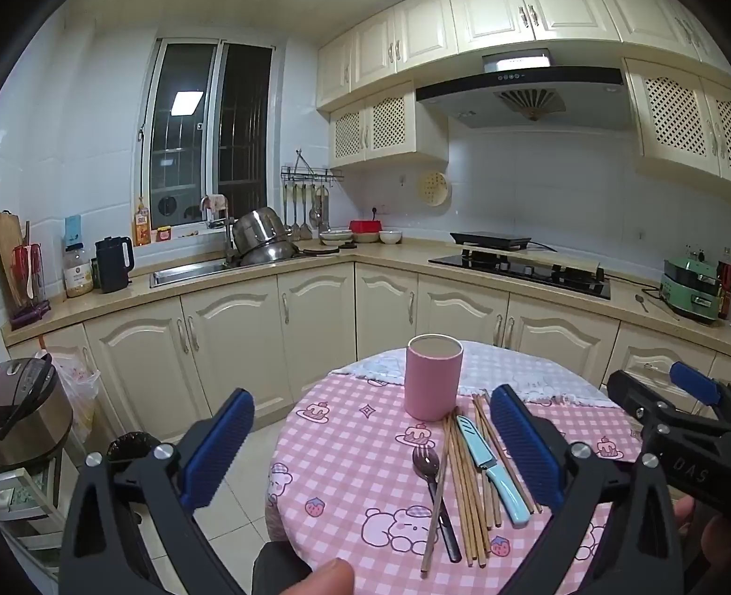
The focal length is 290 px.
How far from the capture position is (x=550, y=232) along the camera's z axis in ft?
3.96

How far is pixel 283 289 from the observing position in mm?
1233

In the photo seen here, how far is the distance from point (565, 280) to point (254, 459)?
150.5 cm

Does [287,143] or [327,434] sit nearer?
[327,434]

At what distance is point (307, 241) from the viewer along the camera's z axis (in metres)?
1.88

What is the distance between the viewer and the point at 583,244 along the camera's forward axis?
108.4cm

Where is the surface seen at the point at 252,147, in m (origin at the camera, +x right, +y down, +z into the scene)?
(-0.727, -0.965, 1.577)

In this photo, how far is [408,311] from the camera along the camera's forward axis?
1.27 meters

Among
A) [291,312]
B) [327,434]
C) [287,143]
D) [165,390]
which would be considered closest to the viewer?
[327,434]

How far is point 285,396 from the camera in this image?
1.35 meters

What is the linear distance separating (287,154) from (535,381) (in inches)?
71.59

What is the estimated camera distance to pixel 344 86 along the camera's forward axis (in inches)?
56.76

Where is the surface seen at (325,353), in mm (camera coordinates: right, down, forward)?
(-210, 289, 1473)

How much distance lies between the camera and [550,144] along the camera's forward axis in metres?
1.07

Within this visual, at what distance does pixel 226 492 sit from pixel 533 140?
2.16 meters

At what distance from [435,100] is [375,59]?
56.0cm

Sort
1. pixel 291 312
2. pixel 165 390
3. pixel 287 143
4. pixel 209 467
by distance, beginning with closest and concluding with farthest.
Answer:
1. pixel 209 467
2. pixel 165 390
3. pixel 291 312
4. pixel 287 143

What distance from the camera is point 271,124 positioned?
1.58m

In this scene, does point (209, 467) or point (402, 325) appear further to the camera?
point (402, 325)

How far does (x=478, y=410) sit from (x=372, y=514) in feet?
0.79

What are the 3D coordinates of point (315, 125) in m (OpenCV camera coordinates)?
(-0.351, -1.193, 1.726)

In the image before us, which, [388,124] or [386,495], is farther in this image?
[388,124]

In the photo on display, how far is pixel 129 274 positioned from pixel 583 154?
7.728ft
